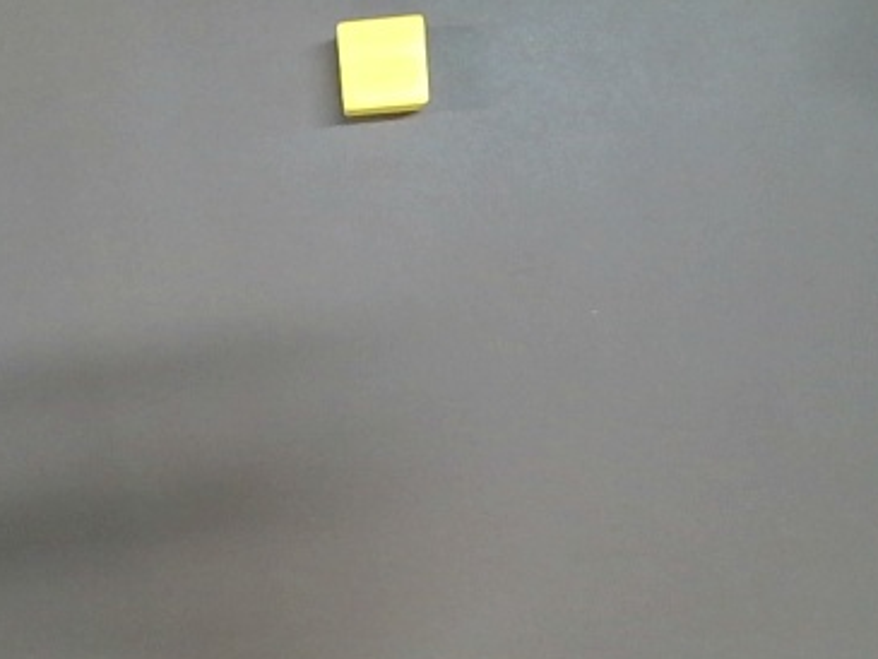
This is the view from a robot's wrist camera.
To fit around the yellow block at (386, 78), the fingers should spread 50 millimetres.
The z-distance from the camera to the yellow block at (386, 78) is 523 millimetres.
